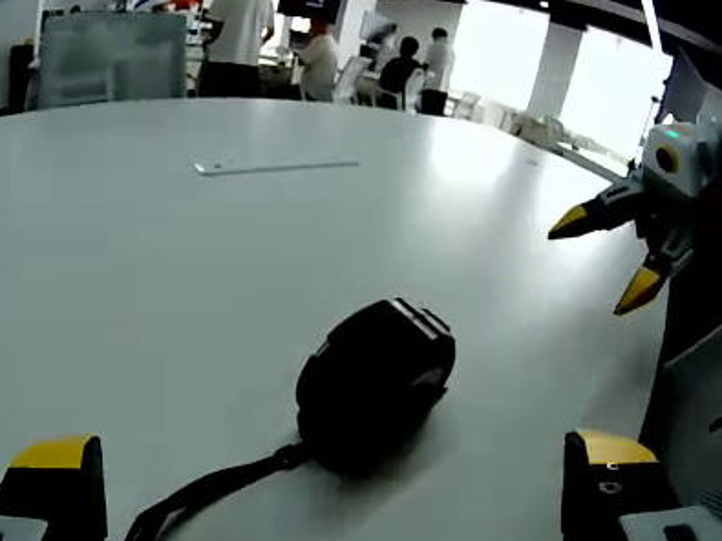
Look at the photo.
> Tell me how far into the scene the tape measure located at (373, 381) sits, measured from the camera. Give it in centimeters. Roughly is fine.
It's about 17cm away.
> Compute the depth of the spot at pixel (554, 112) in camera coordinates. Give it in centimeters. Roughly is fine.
481cm, roughly.
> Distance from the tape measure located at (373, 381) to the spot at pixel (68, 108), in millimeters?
Around 979mm, point to point.
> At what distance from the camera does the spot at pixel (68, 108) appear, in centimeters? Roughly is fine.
68cm from the camera.
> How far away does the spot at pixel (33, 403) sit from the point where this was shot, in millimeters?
Somewhere near 160mm.
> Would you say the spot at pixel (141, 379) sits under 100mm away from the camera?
No
